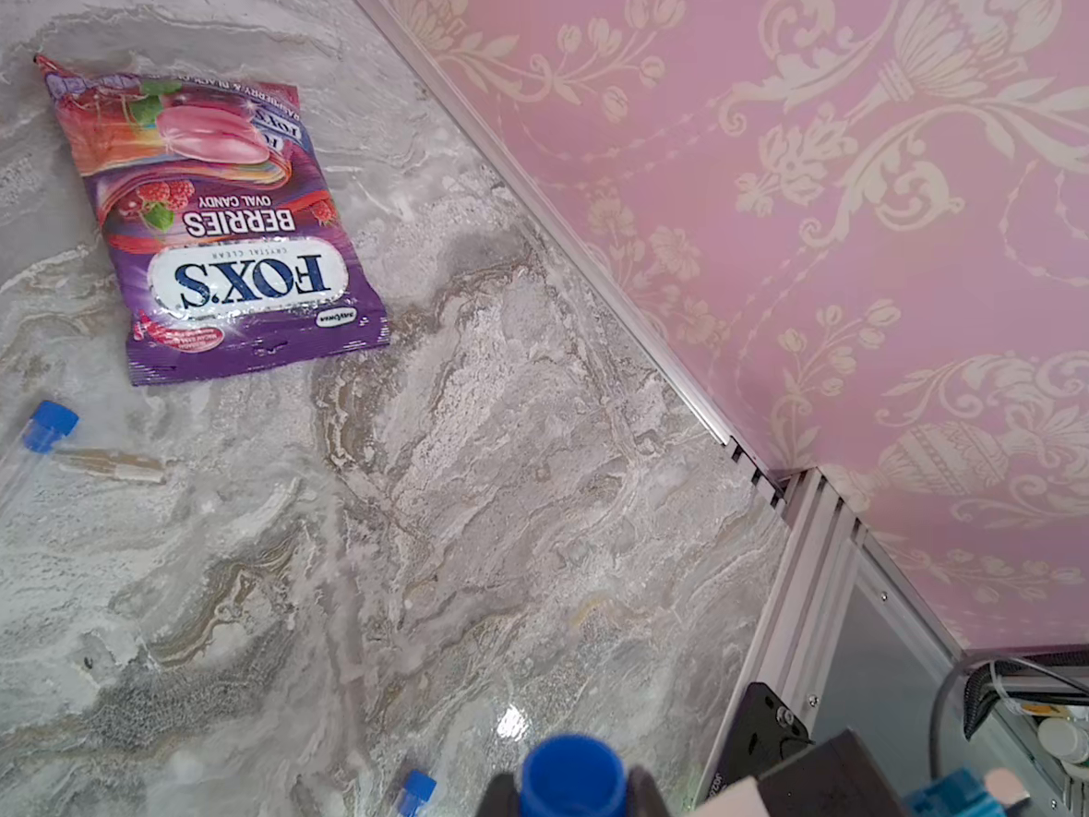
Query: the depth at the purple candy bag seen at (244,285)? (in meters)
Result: 0.327m
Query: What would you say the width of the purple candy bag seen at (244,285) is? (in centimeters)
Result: 11.5cm
